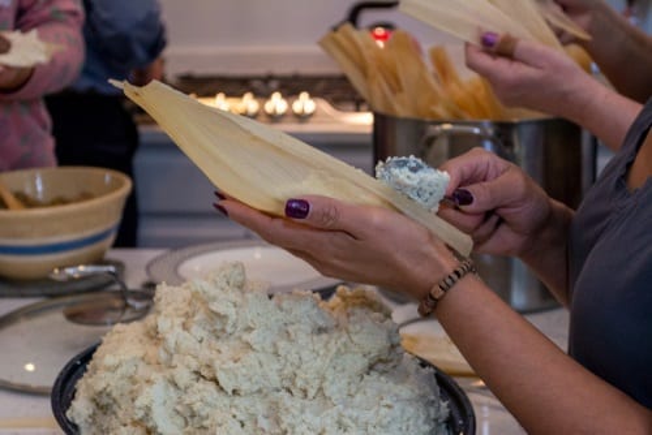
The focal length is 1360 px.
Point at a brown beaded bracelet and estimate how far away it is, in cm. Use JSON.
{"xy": [445, 287], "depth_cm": 100.0}
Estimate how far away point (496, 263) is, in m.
1.359
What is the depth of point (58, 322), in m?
1.320
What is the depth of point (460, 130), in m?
1.321
